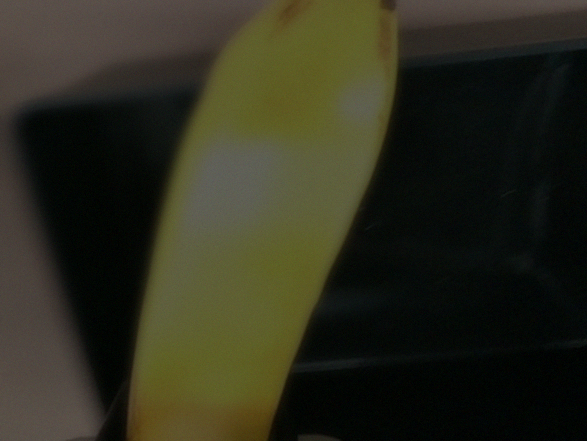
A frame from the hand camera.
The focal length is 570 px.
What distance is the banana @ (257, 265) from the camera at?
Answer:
108 millimetres.
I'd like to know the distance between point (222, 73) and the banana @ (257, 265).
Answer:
38 millimetres.
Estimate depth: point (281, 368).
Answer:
122 millimetres.
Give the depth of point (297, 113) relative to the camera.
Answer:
97 millimetres.
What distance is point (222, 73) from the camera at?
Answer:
108 millimetres.
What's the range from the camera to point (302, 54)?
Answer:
97 millimetres.
